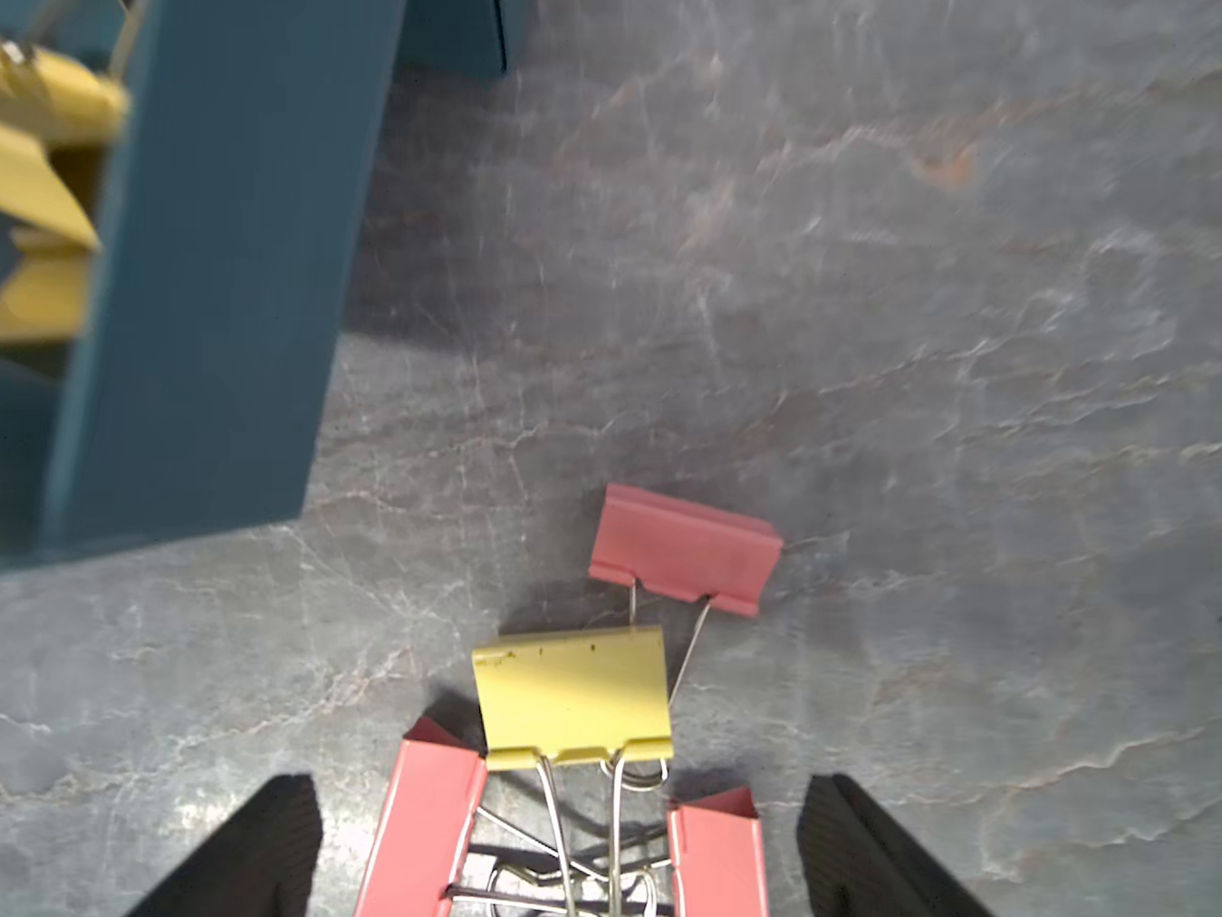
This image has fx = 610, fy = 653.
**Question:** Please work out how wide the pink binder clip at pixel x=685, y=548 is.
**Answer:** 0.027 m

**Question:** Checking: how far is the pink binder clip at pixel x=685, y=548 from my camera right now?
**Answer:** 0.175 m

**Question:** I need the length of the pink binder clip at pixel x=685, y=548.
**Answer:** 0.050 m

